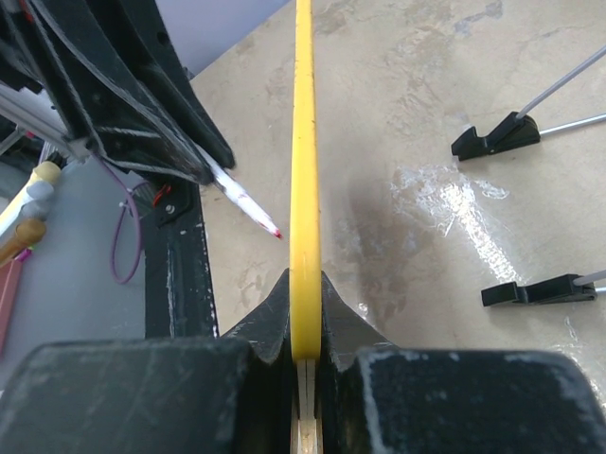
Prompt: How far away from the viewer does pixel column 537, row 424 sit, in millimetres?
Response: I'd say 30 millimetres.

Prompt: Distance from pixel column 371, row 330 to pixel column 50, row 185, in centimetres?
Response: Straight line: 95.2 centimetres.

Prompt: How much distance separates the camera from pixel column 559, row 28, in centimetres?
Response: Looks like 37.7 centimetres.

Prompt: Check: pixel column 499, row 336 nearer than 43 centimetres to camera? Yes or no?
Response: yes

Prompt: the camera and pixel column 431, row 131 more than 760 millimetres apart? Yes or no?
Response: no

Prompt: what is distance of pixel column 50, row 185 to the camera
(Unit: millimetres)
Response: I'd estimate 822 millimetres.

